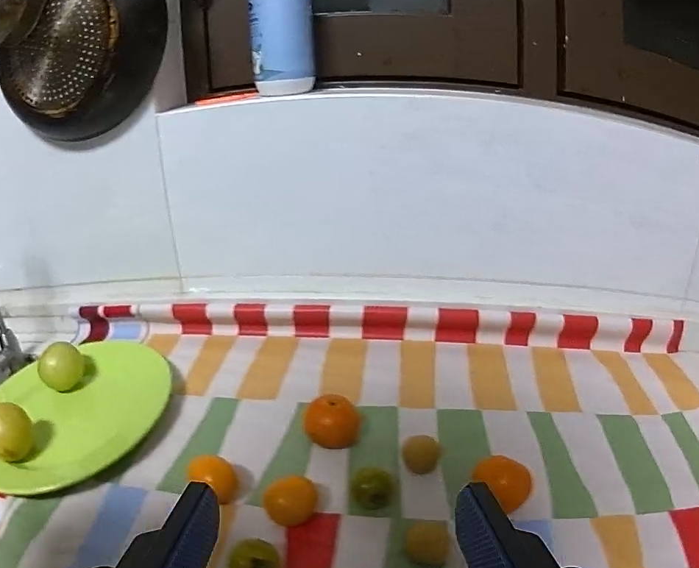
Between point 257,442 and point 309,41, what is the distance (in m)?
0.372

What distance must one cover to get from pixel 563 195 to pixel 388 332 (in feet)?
0.756

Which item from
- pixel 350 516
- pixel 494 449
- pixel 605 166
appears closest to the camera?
pixel 350 516

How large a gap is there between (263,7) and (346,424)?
1.253 ft

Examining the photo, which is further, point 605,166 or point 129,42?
point 605,166

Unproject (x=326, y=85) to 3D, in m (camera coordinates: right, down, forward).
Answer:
(-0.023, -0.215, 0.456)

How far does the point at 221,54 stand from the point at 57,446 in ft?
1.422

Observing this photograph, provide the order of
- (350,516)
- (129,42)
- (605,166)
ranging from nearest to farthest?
(350,516), (129,42), (605,166)

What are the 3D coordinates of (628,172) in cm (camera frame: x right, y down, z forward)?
(28.2, -12.7, 39.4)

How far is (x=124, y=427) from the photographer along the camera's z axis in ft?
1.080

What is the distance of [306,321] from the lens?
18.51 inches

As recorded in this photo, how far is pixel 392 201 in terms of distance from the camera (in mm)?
438

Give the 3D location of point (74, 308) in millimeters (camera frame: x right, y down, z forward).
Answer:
(-338, 17, 489)

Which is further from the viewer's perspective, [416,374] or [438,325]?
[438,325]

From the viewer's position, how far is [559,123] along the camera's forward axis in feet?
1.268

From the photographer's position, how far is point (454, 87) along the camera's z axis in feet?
1.463

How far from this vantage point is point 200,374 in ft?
1.366

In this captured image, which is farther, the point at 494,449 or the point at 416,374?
the point at 416,374

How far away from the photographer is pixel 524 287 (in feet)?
1.494

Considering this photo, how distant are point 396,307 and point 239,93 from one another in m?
0.287

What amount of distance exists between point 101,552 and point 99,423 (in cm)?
14.1

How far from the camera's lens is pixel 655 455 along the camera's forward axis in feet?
0.963

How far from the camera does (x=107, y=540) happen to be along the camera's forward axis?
235 millimetres
